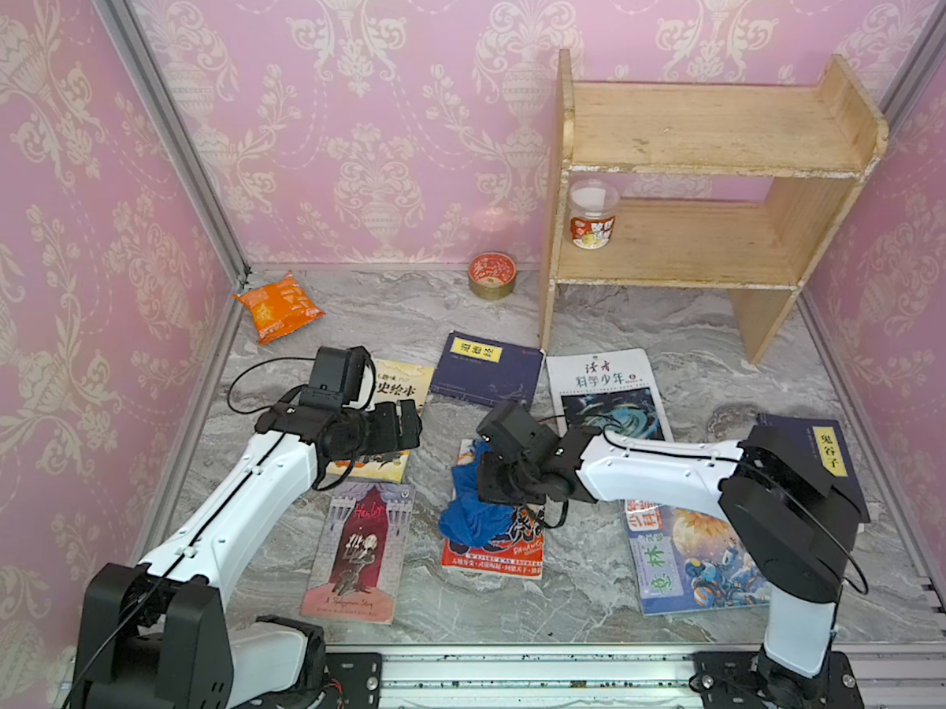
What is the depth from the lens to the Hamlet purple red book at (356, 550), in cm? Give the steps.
Edges: (347, 619), (366, 480)
Physical size ≈ 19.7 cm
Size in pixels = √((366 - 347)² + (619 - 480)²) = 140 px
Focal length ≈ 590 px
Depth = focal length · physical size / size in pixels = 590 · 19.7 / 140 = 83.0 cm
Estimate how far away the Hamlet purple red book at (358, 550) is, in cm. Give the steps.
Edges: (313, 543), (402, 556)
Physical size ≈ 13.4 cm
Size in pixels = √((402 - 313)² + (556 - 543)²) = 90 px
Depth = focal length · physical size / size in pixels = 590 · 13.4 / 90 = 87.8 cm
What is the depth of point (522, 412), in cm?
71.8
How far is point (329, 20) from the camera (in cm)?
89.2
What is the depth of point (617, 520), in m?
0.885
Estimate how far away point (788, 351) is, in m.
1.097
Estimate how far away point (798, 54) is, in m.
0.925
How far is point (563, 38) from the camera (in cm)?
90.9
